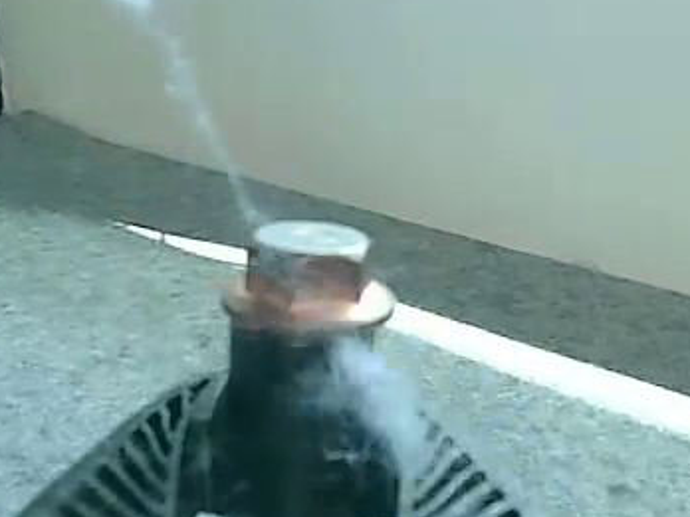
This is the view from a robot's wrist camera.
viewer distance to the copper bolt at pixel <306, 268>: 10.2 cm
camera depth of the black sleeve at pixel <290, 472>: 10.9 cm
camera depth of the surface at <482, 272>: 50.8 cm
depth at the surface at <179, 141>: 68.3 cm
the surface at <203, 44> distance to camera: 63.4 cm
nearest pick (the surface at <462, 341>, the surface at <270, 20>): the surface at <462, 341>
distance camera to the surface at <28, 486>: 34.3 cm
